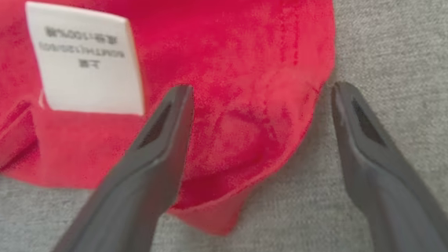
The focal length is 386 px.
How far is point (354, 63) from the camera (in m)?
0.119
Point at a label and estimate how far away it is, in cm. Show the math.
Location: (86, 60)
Opposite edges: (36, 55), (137, 61)
Apparent size = sqrt((137 - 36)^2 + (61 - 55)^2) = 101 px
True size ≈ 2.7 cm
Distance from the camera = focal length * true size / apparent size = 386 * 2.7 / 101 = 10.3 cm
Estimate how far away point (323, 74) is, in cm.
11.7
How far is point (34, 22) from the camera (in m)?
0.096
